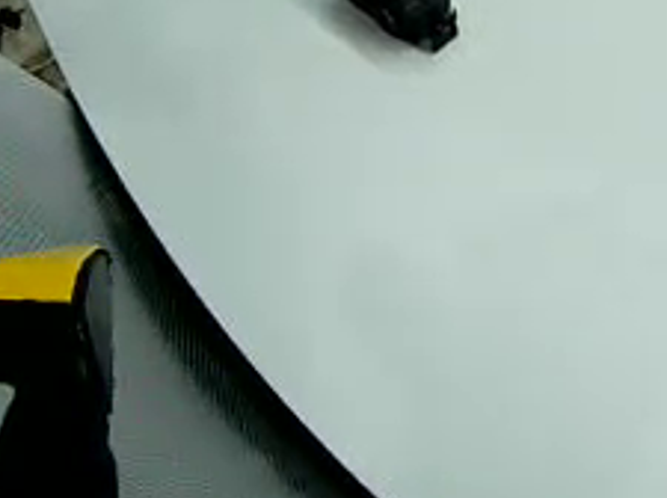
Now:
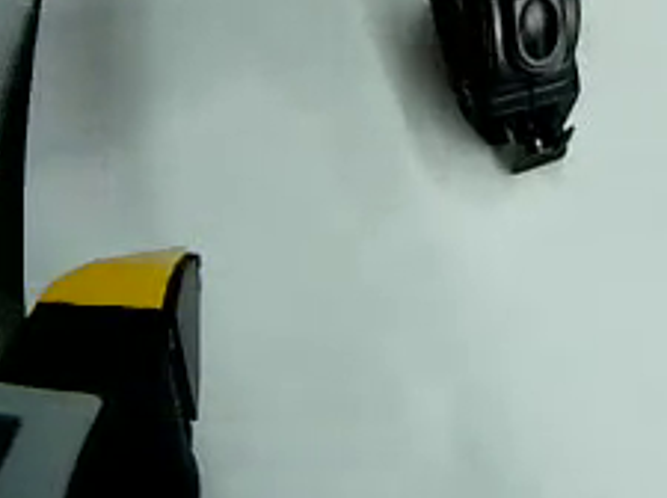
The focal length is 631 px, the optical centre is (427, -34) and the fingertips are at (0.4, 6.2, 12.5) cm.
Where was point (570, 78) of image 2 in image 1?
out of view
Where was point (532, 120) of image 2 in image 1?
[431, 14]
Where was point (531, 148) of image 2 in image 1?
[437, 33]
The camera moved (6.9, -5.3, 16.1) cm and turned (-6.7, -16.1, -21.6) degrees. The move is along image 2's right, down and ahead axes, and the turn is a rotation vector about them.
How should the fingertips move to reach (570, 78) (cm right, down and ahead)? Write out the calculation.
Same point in image 1: out of view, so can't triangulate
Estimated depth ≈ 22.8 cm
Right of the camera ≈ 5.3 cm
Down from the camera ≈ 4.2 cm
From the fingertips = (right, down, depth) − fingertips = (5.3, 4.2, 22.8) − (0.4, 6.2, 12.5) = (4.9, -2.0, 10.3) cm
If I closed now, would that point be between the fingertips? no
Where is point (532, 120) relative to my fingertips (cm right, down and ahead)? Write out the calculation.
Same point in image 1: (431, 14)
Lens distortion: small
With the camera's turn undone = (431, 14) rotated by (6.7, 16.1, 21.6) degrees = (604, -26)
Parallax in y = -26 − 120 = -146 px
Pixels from centre = -26 − (-34) = 8 px
Depth = (focal length × move down − pixels from centre × move ahead) ÷ parallax = (631 × (-5.3) − 8 × 16.1) ÷ (-146) = (-3344.3 − 128.8) ÷ (-146) = -3473.1 ÷ (-146) = 23.8 cm
Right of the camera ≈ 4.1 cm
Down from the camera ≈ 6.0 cm
From the fingertips = (right, down, depth) − fingertips = (4.1, 6.0, 23.8) − (0.4, 6.2, 12.5) = (3.7, -0.2, 11.3) cm
If I closed now, would that point be between the fingertips? no
